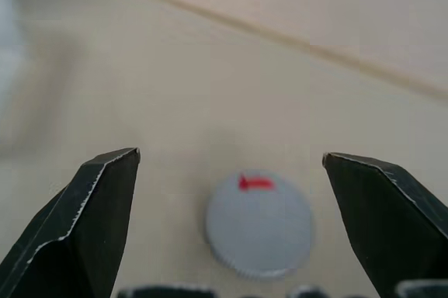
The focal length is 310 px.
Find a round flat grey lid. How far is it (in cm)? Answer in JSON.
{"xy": [260, 224], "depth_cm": 15.2}
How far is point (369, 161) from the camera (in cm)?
8.1
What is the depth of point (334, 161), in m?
0.096
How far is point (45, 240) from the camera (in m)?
0.056
